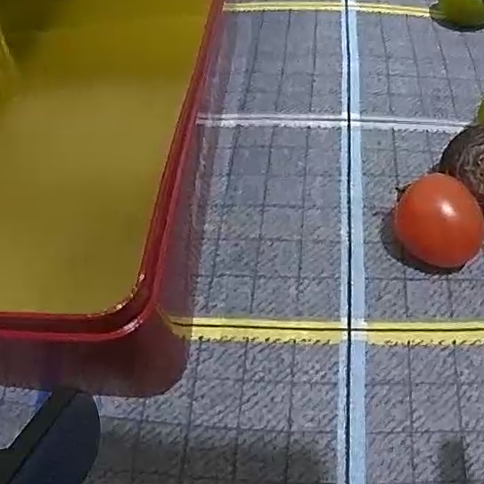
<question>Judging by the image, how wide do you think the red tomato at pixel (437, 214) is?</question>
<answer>0.034 metres</answer>
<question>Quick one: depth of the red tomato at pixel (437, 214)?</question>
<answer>0.186 metres</answer>
